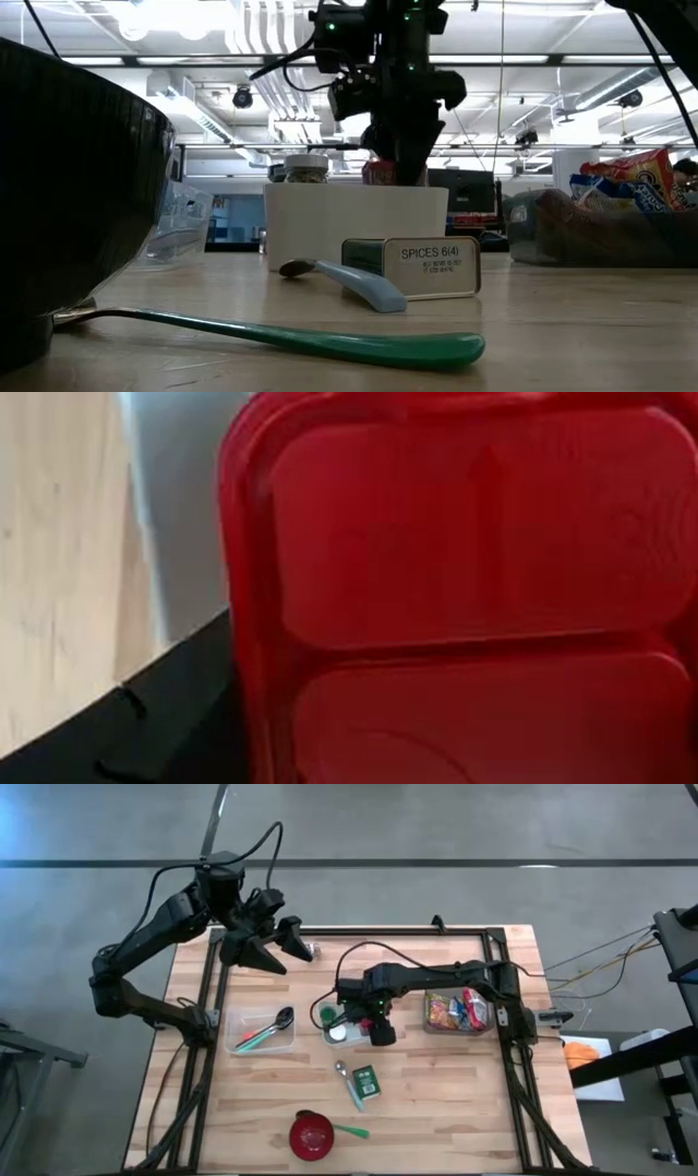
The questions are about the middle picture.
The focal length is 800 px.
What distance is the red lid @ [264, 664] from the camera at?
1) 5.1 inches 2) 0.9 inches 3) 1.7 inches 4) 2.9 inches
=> 4)
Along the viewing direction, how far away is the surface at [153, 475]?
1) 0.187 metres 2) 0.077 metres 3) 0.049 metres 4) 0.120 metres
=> 1)
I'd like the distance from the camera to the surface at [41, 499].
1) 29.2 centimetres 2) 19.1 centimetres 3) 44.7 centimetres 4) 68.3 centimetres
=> 2)
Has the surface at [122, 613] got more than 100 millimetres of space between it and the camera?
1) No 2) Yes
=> 2)
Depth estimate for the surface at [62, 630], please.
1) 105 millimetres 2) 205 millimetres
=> 2)
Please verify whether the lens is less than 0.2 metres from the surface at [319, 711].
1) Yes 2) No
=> 1)
